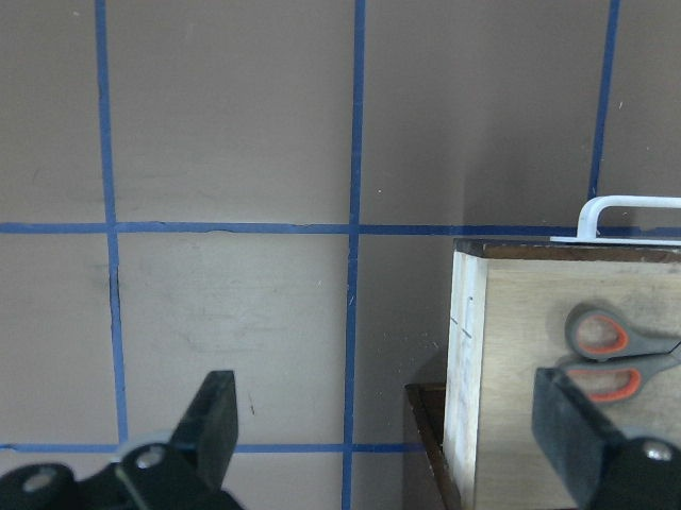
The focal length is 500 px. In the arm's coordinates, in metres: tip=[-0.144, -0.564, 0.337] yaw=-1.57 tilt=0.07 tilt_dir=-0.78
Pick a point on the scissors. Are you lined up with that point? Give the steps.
Scissors: at (625, 356)
Where the gripper would land: (350, 240)
Offset right in the picture ≈ 0.214 m
Offset up in the picture ≈ -0.084 m
Picture right, in the arm's axes = (cos(yaw), sin(yaw)) = (cos(-1.57), sin(-1.57)) = (0.001, -1.000)
Picture up, in the arm's axes = (-sin(yaw), cos(yaw)) = (1.000, 0.001)
Move = offset right × picture right + offset up × picture up = 0.214 × (0.001, -1.000) + (-0.084) × (1.000, 0.001) = (-0.084, -0.214) m
Goal = tip + move = (-0.144, -0.564) + (-0.084, -0.214) = (-0.228, -0.778) m
Length of the move = √((-0.084)² + (-0.214)²) = 0.230 m
Lined up (within 0.02 m)? 0.230 ≥ 0.02, so no
